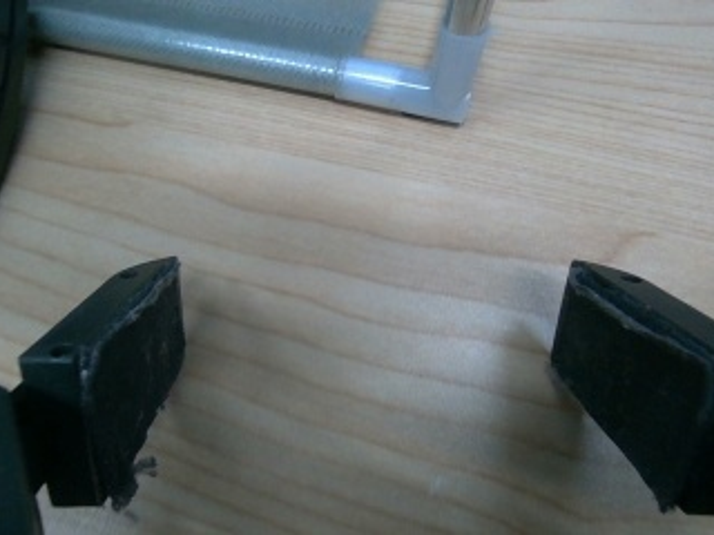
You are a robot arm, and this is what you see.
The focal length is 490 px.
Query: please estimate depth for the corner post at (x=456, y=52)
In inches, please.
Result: 4.8 inches.
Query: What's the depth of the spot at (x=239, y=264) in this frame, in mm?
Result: 114 millimeters.
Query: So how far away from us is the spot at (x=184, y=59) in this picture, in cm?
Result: 13.9 centimeters.
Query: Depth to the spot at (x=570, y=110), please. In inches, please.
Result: 5.7 inches.
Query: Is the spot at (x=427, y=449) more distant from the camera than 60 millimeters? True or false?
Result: True.
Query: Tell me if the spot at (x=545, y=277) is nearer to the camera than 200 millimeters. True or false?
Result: True.
